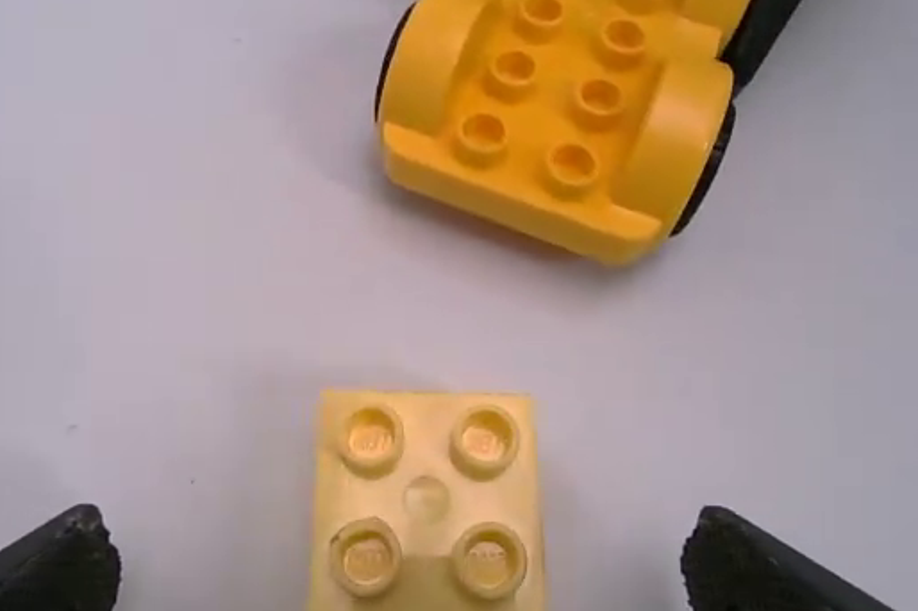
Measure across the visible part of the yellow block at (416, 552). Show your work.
Physical span: about 3.1 cm
Edges: (313, 552), (542, 552)
Apparent span = 542 - 313 = 229 px
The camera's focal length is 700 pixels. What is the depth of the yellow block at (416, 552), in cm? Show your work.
Depth = focal length * physical span / apparent span = 700 * 3.1 / 229 = 9.5 cm
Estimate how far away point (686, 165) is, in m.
0.112
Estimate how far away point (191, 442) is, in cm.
12.1
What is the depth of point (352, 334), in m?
0.130
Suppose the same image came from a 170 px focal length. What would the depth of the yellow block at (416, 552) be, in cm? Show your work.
Depth = focal length * physical span / apparent span = 170 * 3.1 / 229 = 2.3 cm
